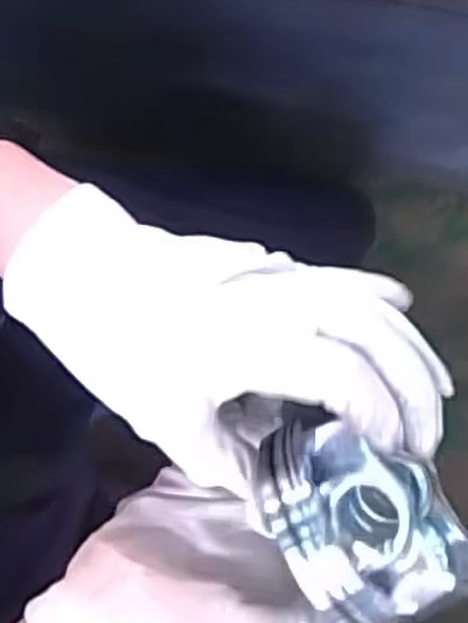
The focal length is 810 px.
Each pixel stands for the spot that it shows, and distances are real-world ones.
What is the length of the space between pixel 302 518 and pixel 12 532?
0.310 m

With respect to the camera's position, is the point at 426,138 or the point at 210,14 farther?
the point at 426,138

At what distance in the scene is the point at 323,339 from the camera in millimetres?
297

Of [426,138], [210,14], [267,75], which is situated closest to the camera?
[210,14]

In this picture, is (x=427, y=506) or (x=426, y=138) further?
(x=426, y=138)

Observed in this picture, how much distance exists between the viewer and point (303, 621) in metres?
0.340

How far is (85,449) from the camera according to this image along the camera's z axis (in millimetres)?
588

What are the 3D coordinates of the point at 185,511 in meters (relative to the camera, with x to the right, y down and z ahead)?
(-0.022, 0.083, 0.367)

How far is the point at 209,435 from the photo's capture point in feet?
1.038

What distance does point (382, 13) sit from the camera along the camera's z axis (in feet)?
1.804

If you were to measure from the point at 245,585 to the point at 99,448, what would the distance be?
253 mm

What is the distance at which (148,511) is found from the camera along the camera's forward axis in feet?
1.212

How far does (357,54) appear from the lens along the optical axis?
651 millimetres

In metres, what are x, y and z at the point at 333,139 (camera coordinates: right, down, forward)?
(0.109, -0.189, 0.883)

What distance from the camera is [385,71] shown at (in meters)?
0.679

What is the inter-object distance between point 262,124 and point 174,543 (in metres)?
0.590

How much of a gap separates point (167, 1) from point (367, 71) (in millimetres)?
191

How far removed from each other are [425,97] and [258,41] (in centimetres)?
17.1

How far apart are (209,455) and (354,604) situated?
0.230 ft

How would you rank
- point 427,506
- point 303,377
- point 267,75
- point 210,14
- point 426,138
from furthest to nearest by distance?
point 426,138
point 267,75
point 210,14
point 427,506
point 303,377

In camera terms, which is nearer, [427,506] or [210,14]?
[427,506]

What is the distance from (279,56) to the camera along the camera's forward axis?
68.2 centimetres

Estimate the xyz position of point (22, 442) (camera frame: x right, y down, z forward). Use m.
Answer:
(-0.149, 0.091, 0.584)
